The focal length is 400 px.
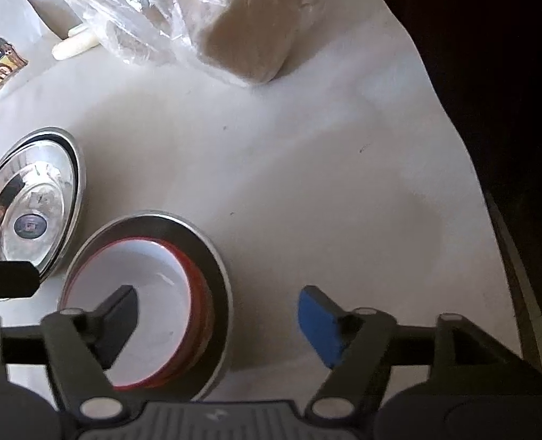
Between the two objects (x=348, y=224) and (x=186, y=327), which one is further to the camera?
(x=348, y=224)

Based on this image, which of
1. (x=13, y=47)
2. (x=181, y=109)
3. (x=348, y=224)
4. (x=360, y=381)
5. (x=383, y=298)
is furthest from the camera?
(x=13, y=47)

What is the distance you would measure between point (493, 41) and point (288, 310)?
1.056 ft

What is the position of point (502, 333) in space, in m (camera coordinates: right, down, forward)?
(0.136, 0.066, 0.194)

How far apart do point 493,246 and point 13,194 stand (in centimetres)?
41.8

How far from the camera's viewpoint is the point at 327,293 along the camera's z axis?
0.235m

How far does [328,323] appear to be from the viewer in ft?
0.339

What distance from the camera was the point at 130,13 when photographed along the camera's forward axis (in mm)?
259

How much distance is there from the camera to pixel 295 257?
24.8 centimetres

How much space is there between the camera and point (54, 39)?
38.5cm

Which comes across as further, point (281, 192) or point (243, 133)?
point (243, 133)

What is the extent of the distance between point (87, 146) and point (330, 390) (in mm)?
352

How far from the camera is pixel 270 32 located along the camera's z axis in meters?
0.267

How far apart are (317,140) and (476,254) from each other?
0.431ft

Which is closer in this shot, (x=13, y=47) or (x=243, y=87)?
(x=243, y=87)

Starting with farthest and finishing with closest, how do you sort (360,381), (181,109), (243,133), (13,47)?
(13,47) → (181,109) → (243,133) → (360,381)

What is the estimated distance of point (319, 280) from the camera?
23.8 cm

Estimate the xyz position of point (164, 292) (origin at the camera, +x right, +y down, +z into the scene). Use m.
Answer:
(-0.064, 0.045, 0.231)

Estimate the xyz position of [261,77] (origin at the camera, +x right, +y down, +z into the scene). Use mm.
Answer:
(-6, -107, 286)

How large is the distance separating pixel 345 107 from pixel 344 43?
62 mm

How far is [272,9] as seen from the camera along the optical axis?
0.844ft

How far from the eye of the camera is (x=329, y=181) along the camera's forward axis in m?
0.258

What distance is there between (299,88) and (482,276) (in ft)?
0.614
